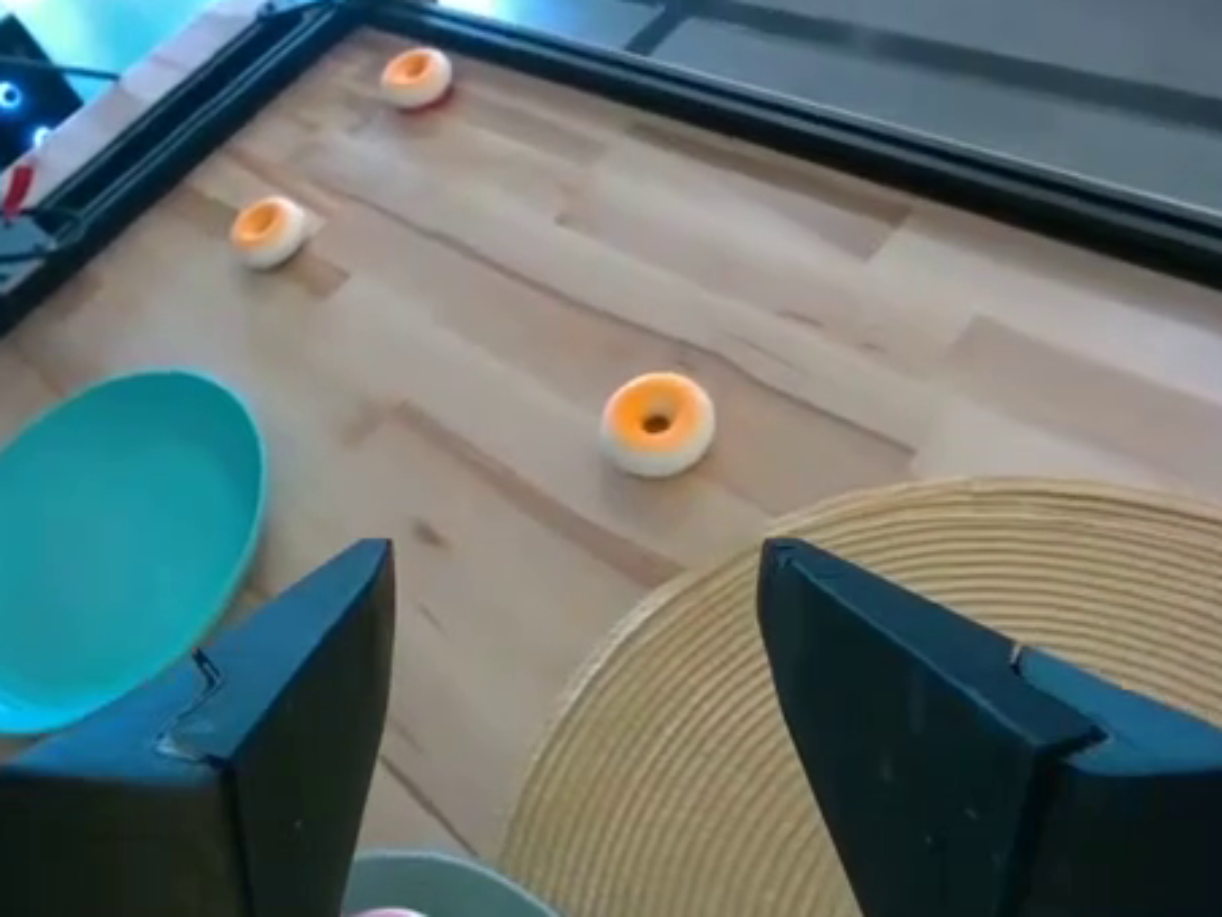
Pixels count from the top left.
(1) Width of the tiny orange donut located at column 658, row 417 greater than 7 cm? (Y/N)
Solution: N
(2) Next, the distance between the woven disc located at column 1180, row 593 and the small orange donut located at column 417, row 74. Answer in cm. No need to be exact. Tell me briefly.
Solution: roughly 51 cm
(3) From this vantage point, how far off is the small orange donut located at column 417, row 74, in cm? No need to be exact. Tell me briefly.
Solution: The depth is 59 cm.
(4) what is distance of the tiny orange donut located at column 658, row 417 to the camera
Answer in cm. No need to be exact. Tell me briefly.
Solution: About 39 cm.
